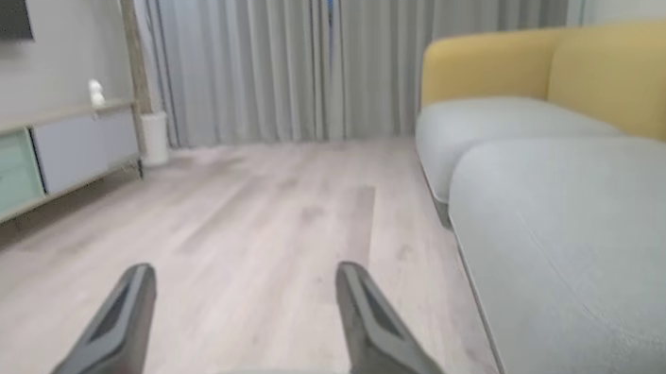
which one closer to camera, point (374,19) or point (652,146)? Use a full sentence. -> Out of point (374,19) and point (652,146), closest to the camera is point (652,146).
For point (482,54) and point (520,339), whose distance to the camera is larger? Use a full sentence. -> Of the pair point (482,54) and point (520,339), the one farther out is point (482,54).
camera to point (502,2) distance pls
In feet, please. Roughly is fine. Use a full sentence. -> From where the picture was taken, point (502,2) is about 11 ft away.
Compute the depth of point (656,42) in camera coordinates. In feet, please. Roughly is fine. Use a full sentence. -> The z-distance from the camera to point (656,42) is 6 ft.
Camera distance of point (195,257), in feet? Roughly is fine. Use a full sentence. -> The z-distance from the camera to point (195,257) is 5 ft.
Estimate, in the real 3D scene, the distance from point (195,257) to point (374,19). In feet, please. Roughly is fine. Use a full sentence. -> The actual distance between point (195,257) and point (374,19) is close to 8 ft.
